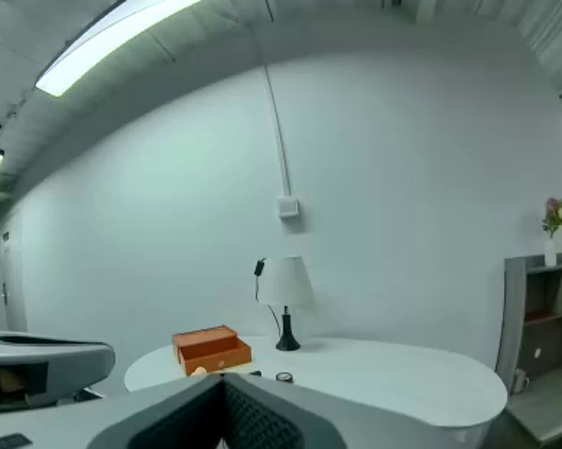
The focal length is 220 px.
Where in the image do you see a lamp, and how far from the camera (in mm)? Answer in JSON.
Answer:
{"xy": [286, 301], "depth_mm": 731}

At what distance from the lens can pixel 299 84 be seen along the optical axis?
110.3 centimetres

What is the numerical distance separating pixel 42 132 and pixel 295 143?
95.80 inches

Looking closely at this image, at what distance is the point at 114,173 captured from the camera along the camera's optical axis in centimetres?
125.7

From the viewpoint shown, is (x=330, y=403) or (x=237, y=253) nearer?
(x=330, y=403)

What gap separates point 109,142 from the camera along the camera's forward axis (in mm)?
1317

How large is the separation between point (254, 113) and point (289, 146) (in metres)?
0.276

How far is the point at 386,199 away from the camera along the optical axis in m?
0.954

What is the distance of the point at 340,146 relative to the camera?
102.0 cm

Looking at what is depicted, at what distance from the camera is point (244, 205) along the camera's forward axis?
1052 mm

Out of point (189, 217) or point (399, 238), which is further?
point (189, 217)

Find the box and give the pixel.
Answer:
(211, 350)

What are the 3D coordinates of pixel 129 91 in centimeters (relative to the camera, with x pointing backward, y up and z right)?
(-135.6, 110.1, -109.0)

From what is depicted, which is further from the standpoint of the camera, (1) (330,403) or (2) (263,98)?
(2) (263,98)

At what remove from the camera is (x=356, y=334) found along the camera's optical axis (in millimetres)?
883

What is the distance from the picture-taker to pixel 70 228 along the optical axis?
1.294m

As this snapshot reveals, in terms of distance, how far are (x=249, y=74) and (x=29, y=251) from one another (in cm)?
280.3

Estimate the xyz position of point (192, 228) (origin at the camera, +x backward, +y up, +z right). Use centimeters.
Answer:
(-108.2, -1.4, -45.5)

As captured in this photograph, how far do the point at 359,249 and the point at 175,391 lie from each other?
0.951 m
